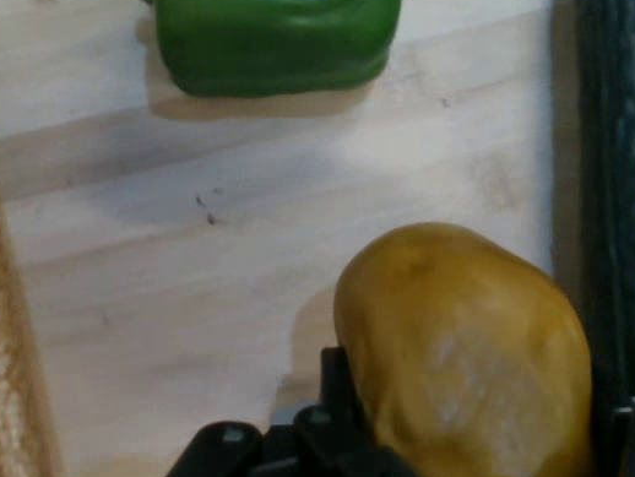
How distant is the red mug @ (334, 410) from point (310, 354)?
There isn't a red mug in this view.
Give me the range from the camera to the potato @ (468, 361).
147 mm
